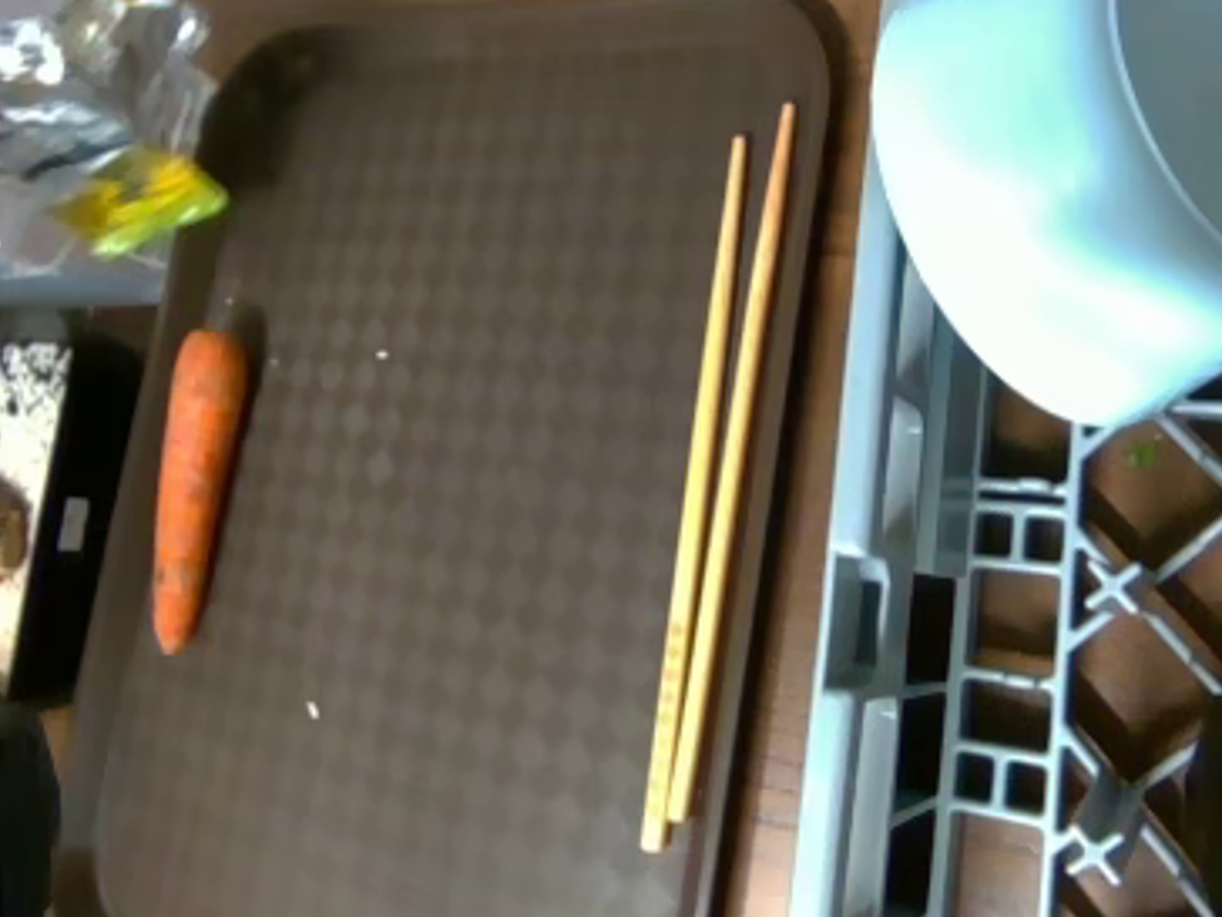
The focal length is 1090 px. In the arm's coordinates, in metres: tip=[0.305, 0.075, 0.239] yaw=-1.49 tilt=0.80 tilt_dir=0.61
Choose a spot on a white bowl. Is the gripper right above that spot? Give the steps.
White bowl: at (1102, 119)
Where the gripper would land: (1034, 701)
Gap right in the picture ≈ 0.037 m
Gap up in the picture ≈ 0.111 m
Picture right, in the arm's axes = (cos(yaw), sin(yaw)) = (cos(-1.49), sin(-1.49)) = (0.081, -0.997)
Picture up, in the arm's axes = (-sin(yaw), cos(yaw)) = (0.997, 0.081)
Move = gap right × picture right + gap up × picture up = 0.037 × (0.081, -0.997) + 0.111 × (0.997, 0.081) = (0.114, -0.028) m
Target = tip + move = (0.305, 0.075) + (0.114, -0.028) = (0.419, 0.047) m
Distance to move = √(0.114² + (-0.028)²) = 0.117 m
Lined up (within 0.02 m)? 0.117 ≥ 0.02, so no
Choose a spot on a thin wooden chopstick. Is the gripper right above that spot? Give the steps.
Thin wooden chopstick: at (783, 149)
Where the gripper would land: (1034, 701)
Gap right in the picture ≈ -0.069 m
Gap up in the picture ≈ 0.180 m
Picture right, in the arm's axes = (cos(yaw), sin(yaw)) = (cos(-1.49), sin(-1.49)) = (0.081, -0.997)
Picture up, in the arm's axes = (-sin(yaw), cos(yaw)) = (0.997, 0.081)
Move = gap right × picture right + gap up × picture up = -0.069 × (0.081, -0.997) + 0.180 × (0.997, 0.081) = (0.174, 0.083) m
Target = tip + move = (0.305, 0.075) + (0.174, 0.083) = (0.479, 0.158) m
Distance to move = √(0.174² + 0.083²) = 0.193 m
Lined up (within 0.02 m)? 0.193 ≥ 0.02, so no
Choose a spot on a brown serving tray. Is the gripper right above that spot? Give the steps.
Brown serving tray: at (357, 780)
Where the gripper would land: (1034, 701)
Gap right in the picture ≈ -0.245 m
Gap up in the picture ≈ -0.035 m
Picture right, in the arm's axes = (cos(yaw), sin(yaw)) = (cos(-1.49), sin(-1.49)) = (0.081, -0.997)
Picture up, in the arm's axes = (-sin(yaw), cos(yaw)) = (0.997, 0.081)
Move = gap right × picture right + gap up × picture up = -0.245 × (0.081, -0.997) + (-0.035) × (0.997, 0.081) = (-0.055, 0.241) m
Target = tip + move = (0.305, 0.075) + (-0.055, 0.241) = (0.250, 0.316) m
Distance to move = √((-0.055)² + 0.241²) = 0.247 m
Lined up (within 0.02 m)? 0.247 ≥ 0.02, so no
